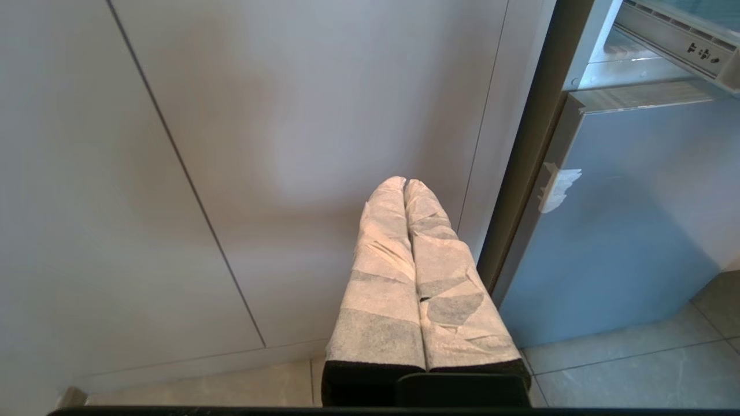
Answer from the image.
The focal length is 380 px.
<question>Where along the depth axis is the point at x=696, y=323, counting from the camera? Answer in m. Leave out the unit.</question>
<answer>1.134</answer>
<question>Where along the depth axis is the point at x=637, y=297, counting from the camera? Answer in m. Leave out the unit.</question>
<answer>0.966</answer>
<question>Where along the depth axis is the point at x=308, y=48, counting from the camera? Answer in m. Leave out the unit.</question>
<answer>0.464</answer>
